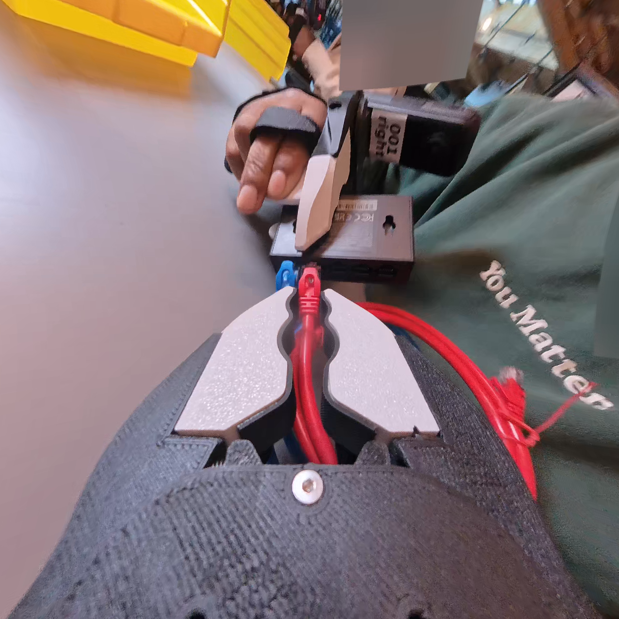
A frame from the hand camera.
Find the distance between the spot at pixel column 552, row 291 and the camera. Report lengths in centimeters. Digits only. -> 20.3
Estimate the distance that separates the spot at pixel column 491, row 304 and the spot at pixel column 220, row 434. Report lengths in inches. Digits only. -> 9.6
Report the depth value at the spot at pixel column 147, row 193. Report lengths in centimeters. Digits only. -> 18.5
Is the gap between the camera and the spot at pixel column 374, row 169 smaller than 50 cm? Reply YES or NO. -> YES
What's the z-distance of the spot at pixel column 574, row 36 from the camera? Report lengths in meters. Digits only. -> 3.619
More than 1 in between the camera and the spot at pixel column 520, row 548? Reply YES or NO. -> YES
